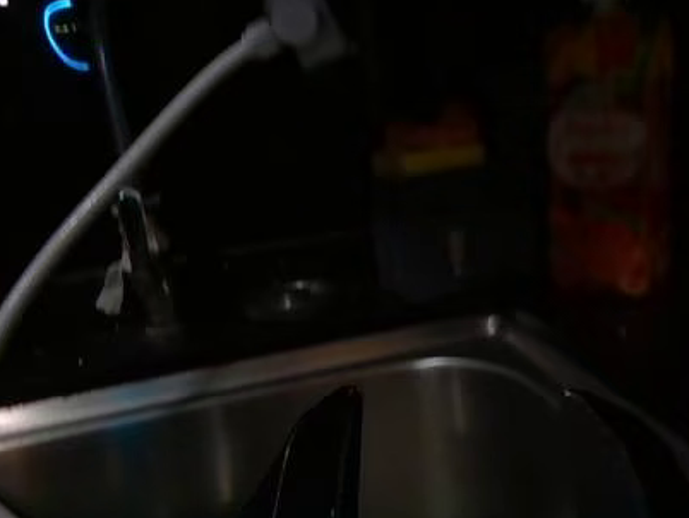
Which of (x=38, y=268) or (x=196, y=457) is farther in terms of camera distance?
(x=196, y=457)

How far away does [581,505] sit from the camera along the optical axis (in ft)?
0.306

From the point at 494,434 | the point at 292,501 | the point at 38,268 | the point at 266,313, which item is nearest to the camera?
the point at 292,501

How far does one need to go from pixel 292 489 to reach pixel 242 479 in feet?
1.402

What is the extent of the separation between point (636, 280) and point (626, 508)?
0.429m

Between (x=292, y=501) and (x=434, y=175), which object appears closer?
(x=292, y=501)

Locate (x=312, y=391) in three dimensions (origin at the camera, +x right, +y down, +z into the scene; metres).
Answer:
(-0.023, 0.095, 0.487)

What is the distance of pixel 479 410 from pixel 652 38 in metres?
0.274

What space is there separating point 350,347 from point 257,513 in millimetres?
436

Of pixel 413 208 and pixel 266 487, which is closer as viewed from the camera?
pixel 266 487

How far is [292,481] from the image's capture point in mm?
78

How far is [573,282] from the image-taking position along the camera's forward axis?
49.9 centimetres

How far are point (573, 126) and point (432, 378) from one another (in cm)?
20.3

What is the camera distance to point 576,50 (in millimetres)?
459

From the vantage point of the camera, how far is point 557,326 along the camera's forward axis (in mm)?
461

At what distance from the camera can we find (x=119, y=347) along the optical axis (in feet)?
1.731

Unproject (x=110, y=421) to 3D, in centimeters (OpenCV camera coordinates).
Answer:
(-15.8, 11.0, 46.9)

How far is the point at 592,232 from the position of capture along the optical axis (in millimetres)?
478

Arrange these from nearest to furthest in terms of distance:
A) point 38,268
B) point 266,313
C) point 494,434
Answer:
1. point 38,268
2. point 494,434
3. point 266,313

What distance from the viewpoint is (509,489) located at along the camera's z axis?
460 millimetres

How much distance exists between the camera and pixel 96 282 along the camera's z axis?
573 millimetres

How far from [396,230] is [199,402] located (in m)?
0.194

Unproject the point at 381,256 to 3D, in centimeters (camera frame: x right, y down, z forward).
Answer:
(3.0, -0.2, 56.9)
